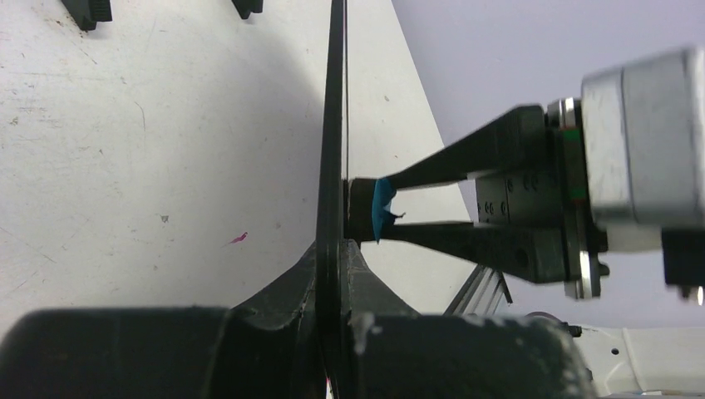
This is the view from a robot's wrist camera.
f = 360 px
depth from camera for pixel column 169, row 266 Close to 22.0 cm.
Which one is farther, camera-wise: pixel column 380, row 37 or pixel column 378, row 293? Pixel column 380, row 37 is deeper.
Can you tell if pixel column 139, row 157 is more than 50 cm away from the camera? (Y/N) N
Tell me the distance between the camera and pixel column 576, row 203. 13.7 cm.
Give the depth of pixel column 406, row 55 relative to the camera. Somewhere near 67.1 cm.
Depth reading at pixel column 528, row 187? Pixel column 528, row 187 sits about 16.2 cm away.
Using depth, how far is pixel column 380, row 37 from pixel column 528, row 187? I get 50.7 cm.
